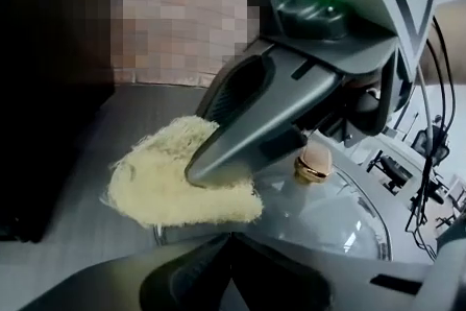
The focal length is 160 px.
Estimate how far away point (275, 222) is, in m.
0.157
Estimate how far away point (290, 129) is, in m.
0.086
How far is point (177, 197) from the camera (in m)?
0.102
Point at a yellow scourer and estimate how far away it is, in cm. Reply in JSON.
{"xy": [150, 190], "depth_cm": 9.9}
